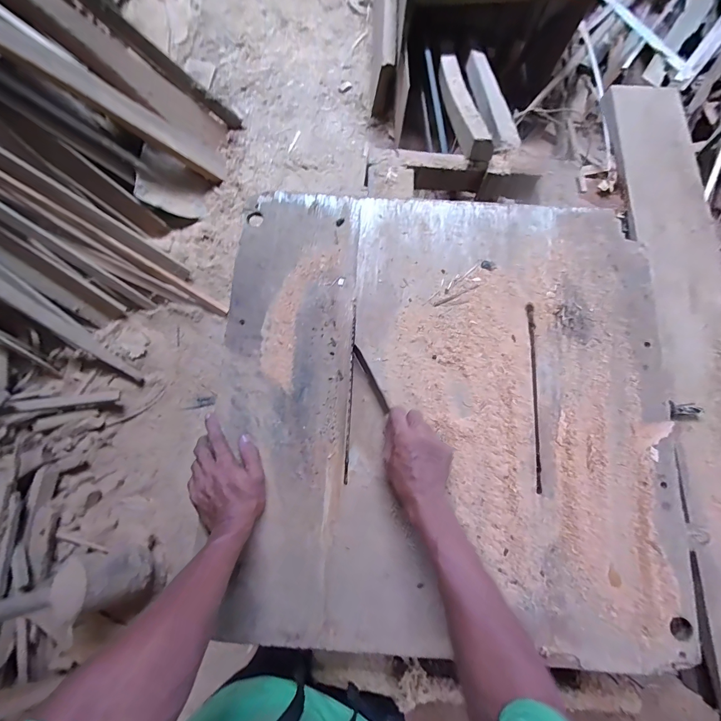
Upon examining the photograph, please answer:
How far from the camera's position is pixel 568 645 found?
1.600 ft

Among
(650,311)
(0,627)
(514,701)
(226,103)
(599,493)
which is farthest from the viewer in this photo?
(226,103)

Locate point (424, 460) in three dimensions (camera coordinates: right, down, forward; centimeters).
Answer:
(8.9, 13.9, 46.6)

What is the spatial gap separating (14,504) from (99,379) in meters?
0.43

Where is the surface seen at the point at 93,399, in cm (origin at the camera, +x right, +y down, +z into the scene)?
(-91.5, 13.5, 114.6)

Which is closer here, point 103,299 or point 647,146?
point 647,146

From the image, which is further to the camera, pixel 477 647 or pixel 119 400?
pixel 119 400

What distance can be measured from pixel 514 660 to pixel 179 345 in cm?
134.5

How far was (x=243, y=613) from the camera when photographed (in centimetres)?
48.5

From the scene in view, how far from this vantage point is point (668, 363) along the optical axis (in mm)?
671

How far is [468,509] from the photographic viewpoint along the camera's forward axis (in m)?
0.53

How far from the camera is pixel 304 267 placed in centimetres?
61.4

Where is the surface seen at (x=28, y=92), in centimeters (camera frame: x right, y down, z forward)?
(-120.6, -97.5, 122.8)

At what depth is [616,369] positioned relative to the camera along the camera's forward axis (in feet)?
1.86

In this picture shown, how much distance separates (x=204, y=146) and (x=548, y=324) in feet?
4.95

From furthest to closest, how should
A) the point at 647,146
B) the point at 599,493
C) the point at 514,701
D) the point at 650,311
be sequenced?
the point at 647,146
the point at 650,311
the point at 599,493
the point at 514,701

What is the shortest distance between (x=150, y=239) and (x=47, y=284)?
0.37 m

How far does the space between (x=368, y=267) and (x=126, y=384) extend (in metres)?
1.09

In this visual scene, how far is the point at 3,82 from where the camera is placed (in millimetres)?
1189

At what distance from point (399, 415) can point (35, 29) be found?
1.99 metres

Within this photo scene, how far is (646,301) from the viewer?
0.59 metres

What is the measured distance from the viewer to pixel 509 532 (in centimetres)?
51.8

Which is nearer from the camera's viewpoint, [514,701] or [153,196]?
[514,701]
